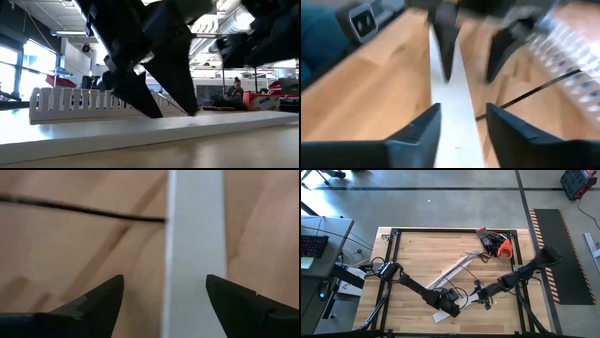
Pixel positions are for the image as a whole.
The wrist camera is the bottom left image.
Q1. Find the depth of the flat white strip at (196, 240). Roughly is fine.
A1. Somewhere near 132 millimeters.

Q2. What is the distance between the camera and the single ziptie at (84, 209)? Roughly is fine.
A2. It's 117 millimeters away.

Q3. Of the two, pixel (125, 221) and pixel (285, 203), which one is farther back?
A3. Pixel (285, 203) is farther.

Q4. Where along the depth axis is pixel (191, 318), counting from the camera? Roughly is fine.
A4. The depth is 117 millimeters.

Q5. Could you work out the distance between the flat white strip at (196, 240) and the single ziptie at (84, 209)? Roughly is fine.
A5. Looks like 95 millimeters.

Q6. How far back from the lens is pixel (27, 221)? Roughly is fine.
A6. Pixel (27, 221) sits about 107 millimeters away.

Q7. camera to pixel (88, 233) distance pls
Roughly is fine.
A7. Estimated at 114 millimeters.

